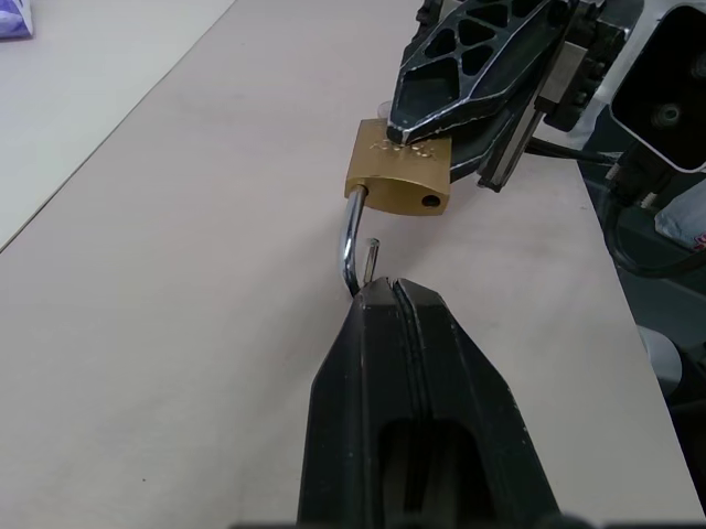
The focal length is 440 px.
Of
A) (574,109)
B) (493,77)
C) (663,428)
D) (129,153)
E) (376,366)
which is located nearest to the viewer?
(376,366)

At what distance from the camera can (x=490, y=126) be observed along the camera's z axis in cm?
11.2

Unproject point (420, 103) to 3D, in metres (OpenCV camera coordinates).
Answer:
(0.016, -0.039, 0.102)

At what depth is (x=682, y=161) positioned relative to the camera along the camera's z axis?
0.15 m

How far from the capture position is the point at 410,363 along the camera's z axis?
66 mm

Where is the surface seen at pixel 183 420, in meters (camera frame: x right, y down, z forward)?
(-0.072, 0.066, 0.184)

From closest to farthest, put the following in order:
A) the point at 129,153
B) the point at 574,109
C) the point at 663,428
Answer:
the point at 574,109, the point at 663,428, the point at 129,153

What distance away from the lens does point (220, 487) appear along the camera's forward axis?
0.560ft

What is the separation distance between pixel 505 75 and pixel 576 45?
1.42 inches

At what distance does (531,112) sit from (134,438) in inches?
7.80

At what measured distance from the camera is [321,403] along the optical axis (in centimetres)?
6.3

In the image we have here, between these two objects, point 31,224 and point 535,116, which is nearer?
point 535,116

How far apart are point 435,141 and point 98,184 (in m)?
0.24

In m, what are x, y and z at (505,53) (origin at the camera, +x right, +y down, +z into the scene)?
(0.037, -0.052, 0.105)

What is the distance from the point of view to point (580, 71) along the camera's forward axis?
0.13 meters

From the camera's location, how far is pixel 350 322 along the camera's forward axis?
0.252 ft

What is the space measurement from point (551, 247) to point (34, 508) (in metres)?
0.29

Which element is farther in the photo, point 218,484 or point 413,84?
point 218,484

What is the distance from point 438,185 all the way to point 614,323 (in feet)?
0.67

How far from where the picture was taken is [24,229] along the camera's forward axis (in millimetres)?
239

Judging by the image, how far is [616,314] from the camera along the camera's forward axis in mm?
253

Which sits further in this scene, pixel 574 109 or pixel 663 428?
pixel 663 428
